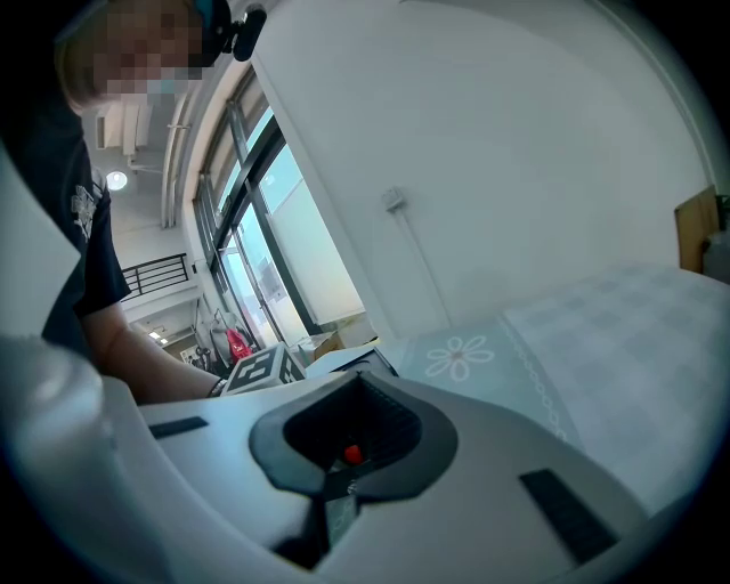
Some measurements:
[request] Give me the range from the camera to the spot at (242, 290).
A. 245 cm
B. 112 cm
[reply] A
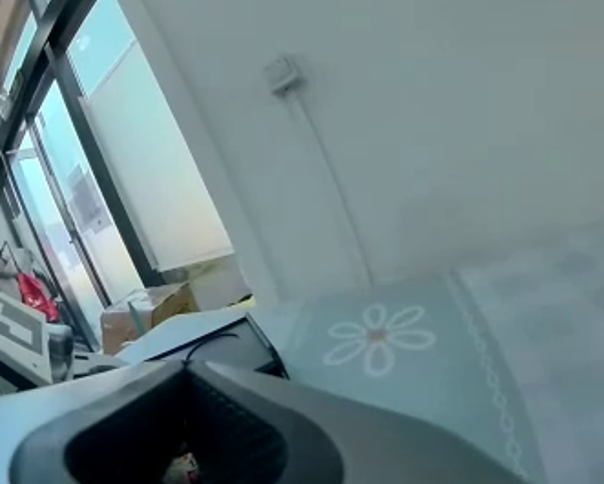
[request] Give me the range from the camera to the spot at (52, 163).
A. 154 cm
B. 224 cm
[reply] A
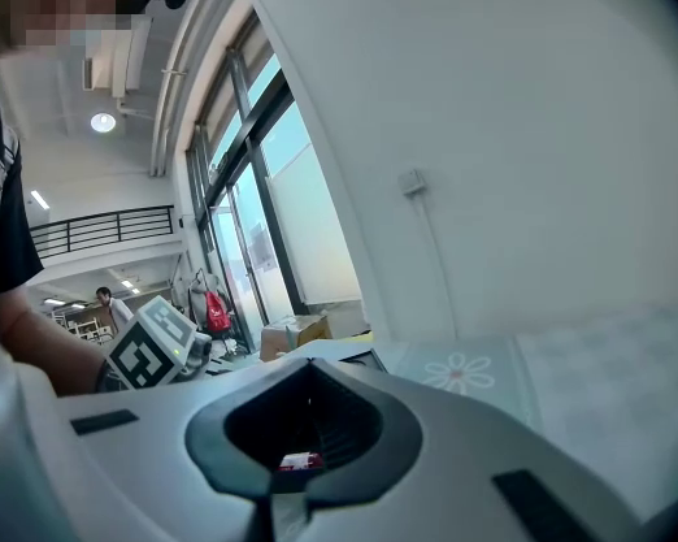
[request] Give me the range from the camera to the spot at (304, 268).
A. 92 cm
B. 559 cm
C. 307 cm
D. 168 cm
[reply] D
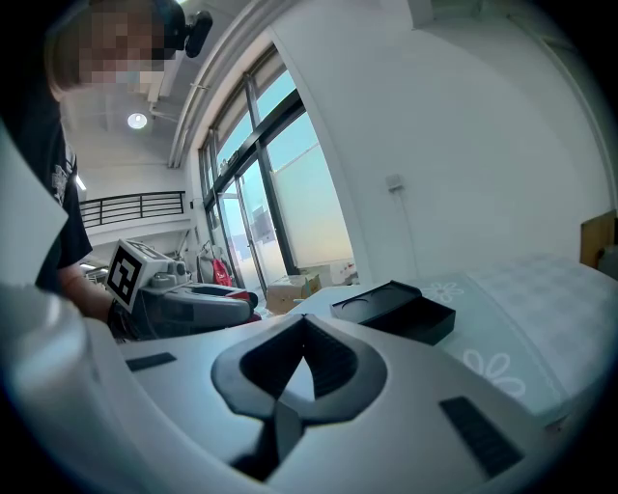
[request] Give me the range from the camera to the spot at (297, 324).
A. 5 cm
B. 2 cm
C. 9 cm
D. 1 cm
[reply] C
